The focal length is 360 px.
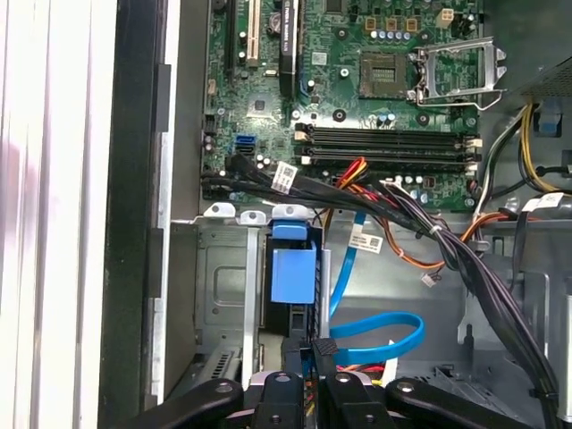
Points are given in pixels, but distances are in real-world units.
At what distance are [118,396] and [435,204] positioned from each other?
0.911 feet

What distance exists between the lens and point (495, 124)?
32.4 cm

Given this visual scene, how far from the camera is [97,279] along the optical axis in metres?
0.330

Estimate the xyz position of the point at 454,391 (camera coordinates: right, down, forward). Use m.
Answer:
(0.137, 0.140, 0.283)

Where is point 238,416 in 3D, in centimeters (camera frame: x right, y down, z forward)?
(-1.3, 5.8, 10.2)

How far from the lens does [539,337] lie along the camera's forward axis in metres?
0.234

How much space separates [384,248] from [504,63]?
18.4cm

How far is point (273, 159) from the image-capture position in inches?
12.34

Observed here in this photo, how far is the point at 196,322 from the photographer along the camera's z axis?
0.322 meters

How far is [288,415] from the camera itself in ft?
0.296

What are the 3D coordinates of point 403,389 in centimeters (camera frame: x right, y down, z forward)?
(3.7, 5.2, 10.8)

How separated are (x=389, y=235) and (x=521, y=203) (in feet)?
0.442

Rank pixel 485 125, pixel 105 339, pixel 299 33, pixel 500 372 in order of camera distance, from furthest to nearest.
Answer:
pixel 485 125
pixel 500 372
pixel 299 33
pixel 105 339

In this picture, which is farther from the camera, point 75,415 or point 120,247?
point 75,415

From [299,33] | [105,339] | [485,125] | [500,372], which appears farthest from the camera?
[485,125]

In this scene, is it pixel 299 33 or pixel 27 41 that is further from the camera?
pixel 27 41

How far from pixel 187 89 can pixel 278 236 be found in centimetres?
14.2

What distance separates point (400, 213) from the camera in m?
0.261

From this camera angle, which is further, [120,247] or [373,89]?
[373,89]

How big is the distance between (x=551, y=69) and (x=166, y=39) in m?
0.251

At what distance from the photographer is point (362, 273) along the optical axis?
1.079ft

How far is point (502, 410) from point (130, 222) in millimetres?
286

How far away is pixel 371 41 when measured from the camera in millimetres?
317
